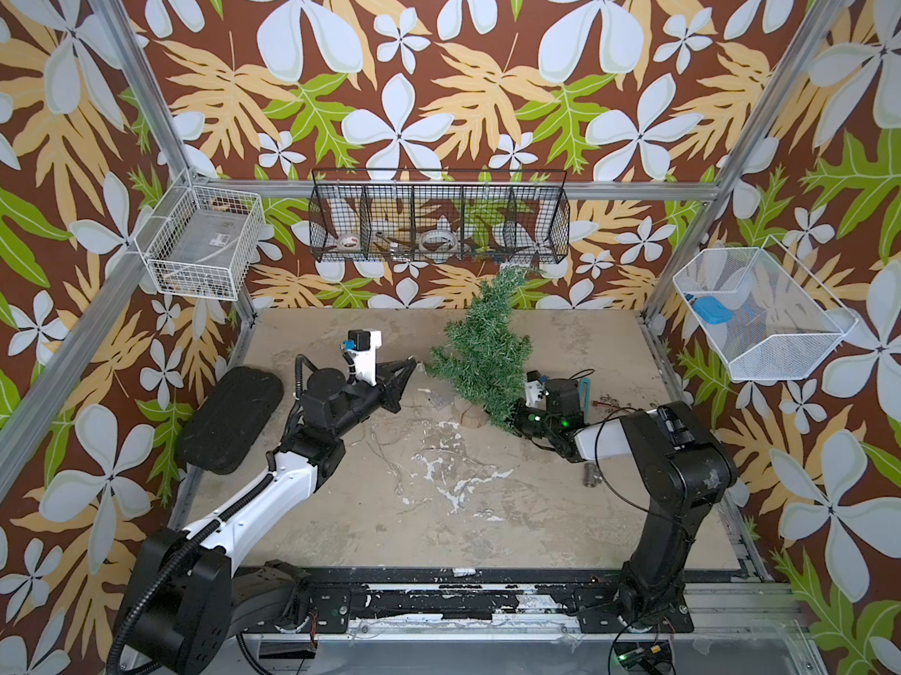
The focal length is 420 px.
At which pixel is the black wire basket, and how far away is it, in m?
(384, 216), 1.018 m
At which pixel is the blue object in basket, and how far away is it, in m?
(707, 306), 0.879 m
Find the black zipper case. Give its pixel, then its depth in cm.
(230, 395), 97.8 cm
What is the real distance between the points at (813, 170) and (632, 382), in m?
0.546
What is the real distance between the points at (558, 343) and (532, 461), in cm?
37.6
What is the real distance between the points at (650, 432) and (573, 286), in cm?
73.2
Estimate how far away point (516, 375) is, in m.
0.785
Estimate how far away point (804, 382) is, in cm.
74.8
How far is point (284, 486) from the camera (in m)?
0.540
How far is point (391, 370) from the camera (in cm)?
71.3
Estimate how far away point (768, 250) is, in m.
0.833
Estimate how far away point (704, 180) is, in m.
0.956
